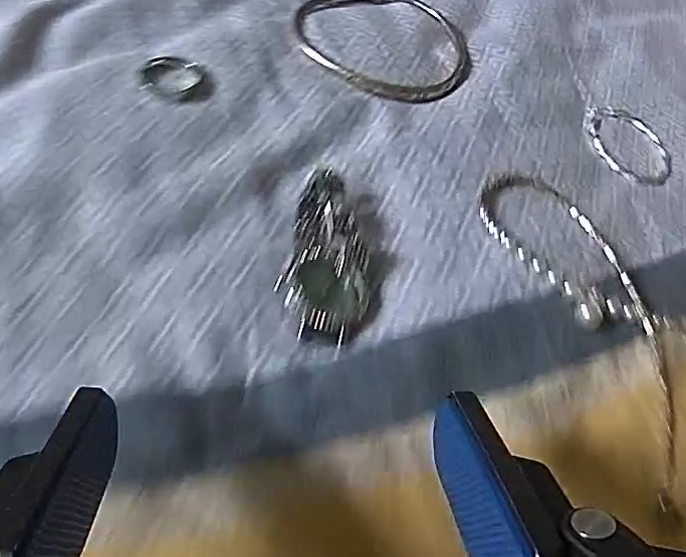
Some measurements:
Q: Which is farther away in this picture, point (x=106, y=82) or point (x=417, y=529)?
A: For point (x=106, y=82) versus point (x=417, y=529), the deeper object is point (x=106, y=82).
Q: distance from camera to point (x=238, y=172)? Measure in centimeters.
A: Looking through the camera, point (x=238, y=172) is about 18.1 cm away.
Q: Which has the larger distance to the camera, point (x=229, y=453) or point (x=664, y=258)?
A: Of point (x=229, y=453) and point (x=664, y=258), the one sitting further away is point (x=664, y=258).
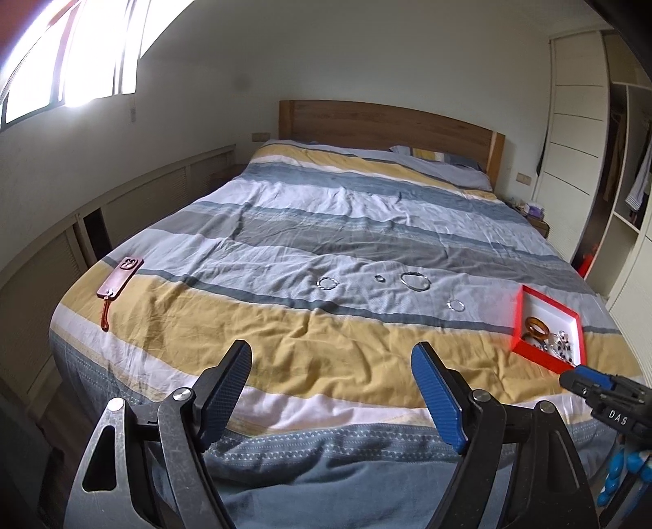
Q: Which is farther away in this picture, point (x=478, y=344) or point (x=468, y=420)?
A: For point (x=478, y=344) versus point (x=468, y=420), the deeper object is point (x=478, y=344).
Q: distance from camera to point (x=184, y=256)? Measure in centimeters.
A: Looking through the camera, point (x=184, y=256) is about 55.0 cm away.
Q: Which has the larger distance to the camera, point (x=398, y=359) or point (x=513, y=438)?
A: Of point (x=398, y=359) and point (x=513, y=438), the one sitting further away is point (x=398, y=359).
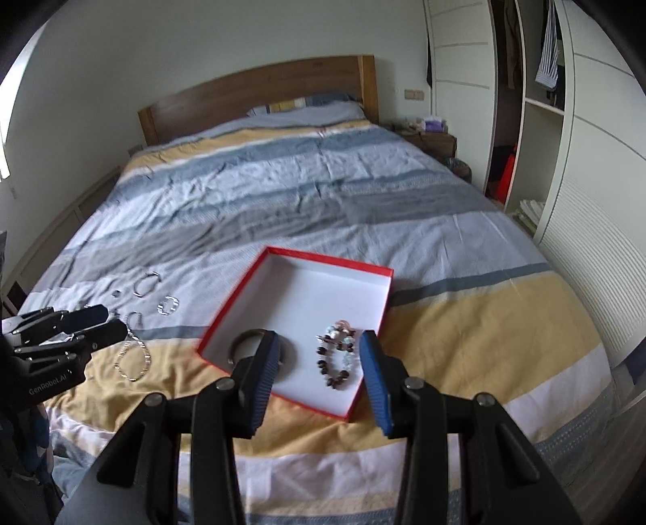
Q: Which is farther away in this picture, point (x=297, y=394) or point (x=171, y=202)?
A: For point (x=297, y=394) versus point (x=171, y=202), the deeper object is point (x=171, y=202).
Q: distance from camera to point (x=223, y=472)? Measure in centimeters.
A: Looking through the camera, point (x=223, y=472) is about 4.1 cm away.
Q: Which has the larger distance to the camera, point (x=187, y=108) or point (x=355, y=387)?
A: Of point (x=187, y=108) and point (x=355, y=387), the one sitting further away is point (x=187, y=108).
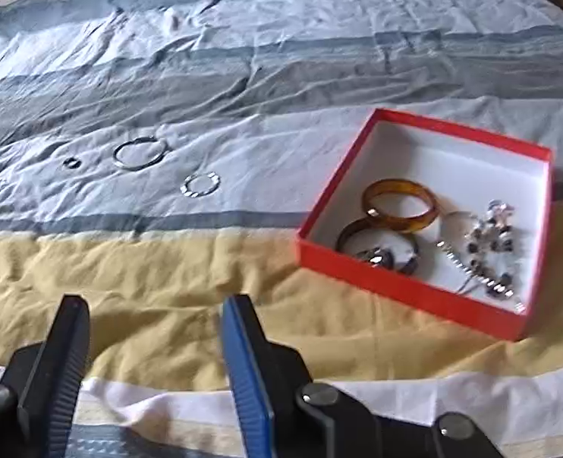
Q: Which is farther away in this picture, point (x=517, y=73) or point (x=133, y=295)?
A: For point (x=517, y=73) versus point (x=133, y=295), the deeper object is point (x=517, y=73).
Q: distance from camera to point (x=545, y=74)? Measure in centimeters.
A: Looking through the camera, point (x=545, y=74) is about 61.3 cm away.
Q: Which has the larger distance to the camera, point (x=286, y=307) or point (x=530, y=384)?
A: Of point (x=286, y=307) and point (x=530, y=384), the one sitting further away is point (x=286, y=307).
